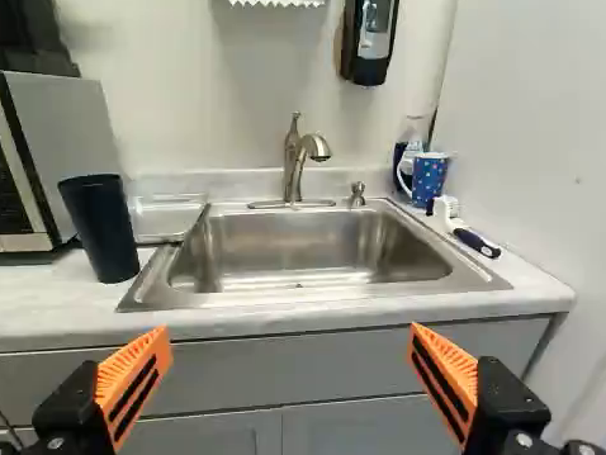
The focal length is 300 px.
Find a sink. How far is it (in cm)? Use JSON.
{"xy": [299, 254], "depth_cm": 90.5}
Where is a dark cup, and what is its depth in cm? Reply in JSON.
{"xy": [102, 227], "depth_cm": 48.1}
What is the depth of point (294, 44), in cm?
81.0
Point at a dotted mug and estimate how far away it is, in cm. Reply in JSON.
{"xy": [430, 178], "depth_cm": 82.6}
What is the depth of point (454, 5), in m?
0.78
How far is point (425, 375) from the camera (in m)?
0.16
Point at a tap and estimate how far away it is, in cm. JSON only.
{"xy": [294, 170], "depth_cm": 81.5}
